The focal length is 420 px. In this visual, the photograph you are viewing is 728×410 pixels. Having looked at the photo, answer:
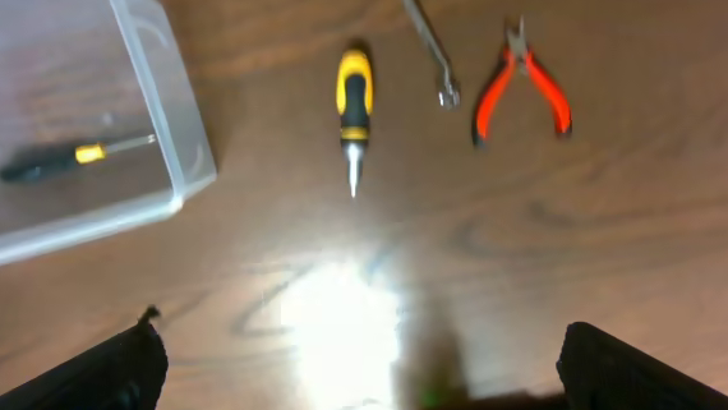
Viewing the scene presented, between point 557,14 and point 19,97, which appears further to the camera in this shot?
point 19,97

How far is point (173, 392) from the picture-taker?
433mm

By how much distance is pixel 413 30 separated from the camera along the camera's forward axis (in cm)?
35.2

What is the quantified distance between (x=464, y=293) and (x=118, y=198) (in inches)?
13.53

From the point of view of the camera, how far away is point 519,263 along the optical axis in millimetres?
388

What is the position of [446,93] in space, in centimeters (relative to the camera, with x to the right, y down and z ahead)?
(7.1, -9.6, 36.0)

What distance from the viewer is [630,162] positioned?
365 millimetres

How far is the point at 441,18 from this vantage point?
1.144 ft

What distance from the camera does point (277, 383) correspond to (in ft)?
1.39

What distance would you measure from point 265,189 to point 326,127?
0.08m

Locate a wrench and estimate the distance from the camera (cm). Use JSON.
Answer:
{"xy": [433, 42], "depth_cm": 35.0}

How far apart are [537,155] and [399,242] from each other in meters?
0.14

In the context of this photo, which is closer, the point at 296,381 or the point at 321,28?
the point at 321,28

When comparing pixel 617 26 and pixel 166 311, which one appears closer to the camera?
pixel 617 26

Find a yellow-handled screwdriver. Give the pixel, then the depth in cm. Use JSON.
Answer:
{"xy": [353, 98], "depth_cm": 33.7}

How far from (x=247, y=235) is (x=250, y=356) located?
0.421ft

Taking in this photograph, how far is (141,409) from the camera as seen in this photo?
0.09 meters

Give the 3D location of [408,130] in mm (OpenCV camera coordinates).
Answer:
(39, -66, 368)

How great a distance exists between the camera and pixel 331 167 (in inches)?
14.88
